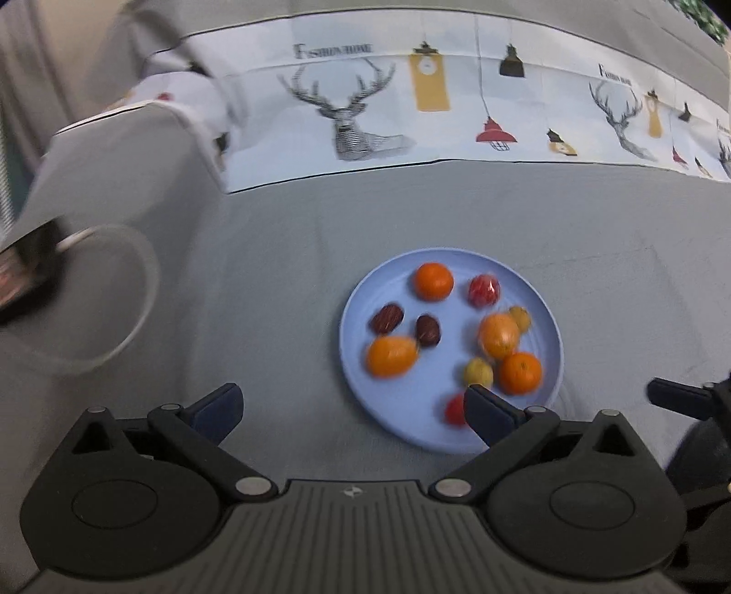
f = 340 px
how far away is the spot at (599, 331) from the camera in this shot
29.3 cm
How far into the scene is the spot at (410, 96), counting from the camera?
48.7 cm
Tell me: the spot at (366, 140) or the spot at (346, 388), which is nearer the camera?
the spot at (346, 388)
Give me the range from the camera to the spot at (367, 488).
6.0 cm
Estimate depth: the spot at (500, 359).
26.6 cm
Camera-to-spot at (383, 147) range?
48.3 cm
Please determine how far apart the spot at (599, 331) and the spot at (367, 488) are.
34.6 cm
